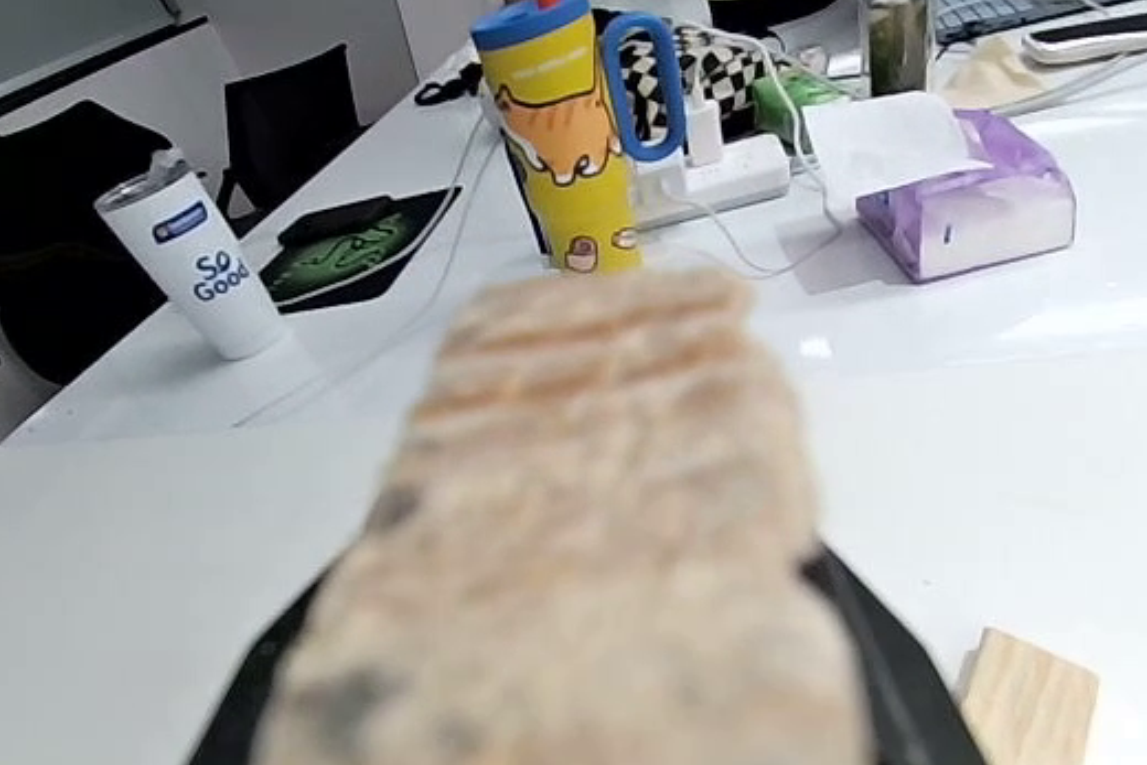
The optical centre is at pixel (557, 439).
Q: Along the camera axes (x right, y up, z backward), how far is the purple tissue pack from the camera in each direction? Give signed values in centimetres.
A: (24.4, 13.2, -42.0)
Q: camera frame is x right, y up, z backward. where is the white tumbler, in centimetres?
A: (-34.8, 18.6, -57.5)
